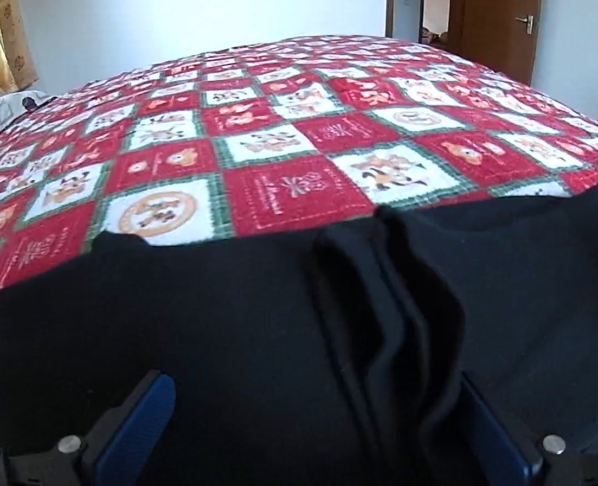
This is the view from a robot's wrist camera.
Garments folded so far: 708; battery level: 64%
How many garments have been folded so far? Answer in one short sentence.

So far, 708 garments have been folded.

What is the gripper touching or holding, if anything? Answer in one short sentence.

The gripper is touching a piece of black fabric that is bunched into folds.

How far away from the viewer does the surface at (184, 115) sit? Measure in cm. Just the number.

40.0

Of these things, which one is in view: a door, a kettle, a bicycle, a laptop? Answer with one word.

Door

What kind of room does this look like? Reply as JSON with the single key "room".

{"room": "bedroom"}

